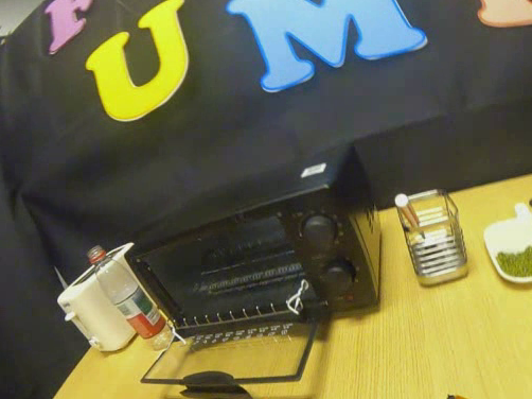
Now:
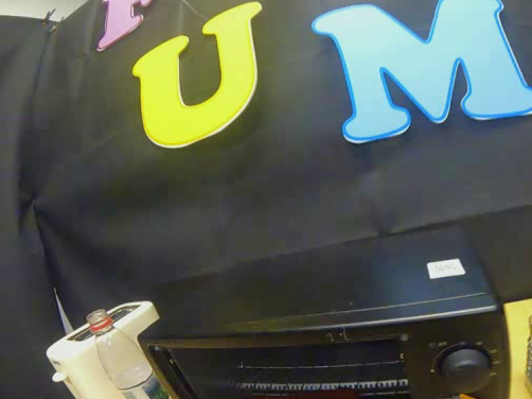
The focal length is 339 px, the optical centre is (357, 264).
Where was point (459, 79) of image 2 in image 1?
[351, 30]
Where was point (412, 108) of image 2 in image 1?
[315, 59]
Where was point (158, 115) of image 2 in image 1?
[114, 97]
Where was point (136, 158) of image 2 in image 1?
[101, 134]
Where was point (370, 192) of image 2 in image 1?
[288, 129]
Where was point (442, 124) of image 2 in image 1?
[341, 68]
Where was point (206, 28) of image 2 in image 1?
[140, 23]
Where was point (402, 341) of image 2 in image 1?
[278, 217]
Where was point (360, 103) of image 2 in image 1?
[272, 61]
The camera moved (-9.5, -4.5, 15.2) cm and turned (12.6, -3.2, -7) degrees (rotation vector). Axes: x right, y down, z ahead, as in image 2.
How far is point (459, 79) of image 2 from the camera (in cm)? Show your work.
Match in image 1: (351, 30)
Lens distortion: too large to triangulate
Depth ≈ 46.6 cm
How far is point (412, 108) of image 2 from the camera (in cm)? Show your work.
Match in image 1: (315, 59)
Lens distortion: too large to triangulate
Depth ≈ 49.6 cm
